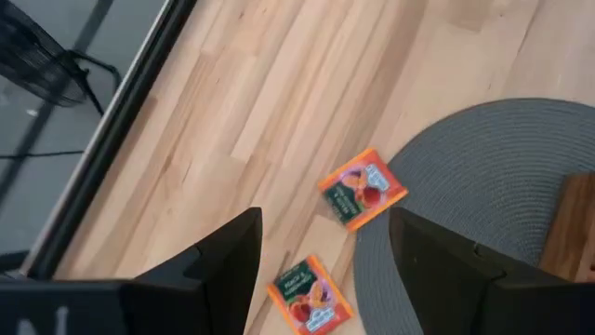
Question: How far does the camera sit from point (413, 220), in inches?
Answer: approx. 3.5 in

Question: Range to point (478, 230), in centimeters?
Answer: approx. 31.7 cm

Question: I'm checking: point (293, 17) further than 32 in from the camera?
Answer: no

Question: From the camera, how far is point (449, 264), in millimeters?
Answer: approx. 70 mm

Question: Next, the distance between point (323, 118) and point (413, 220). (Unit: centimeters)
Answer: approx. 27.1 cm

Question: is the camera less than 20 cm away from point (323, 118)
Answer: no

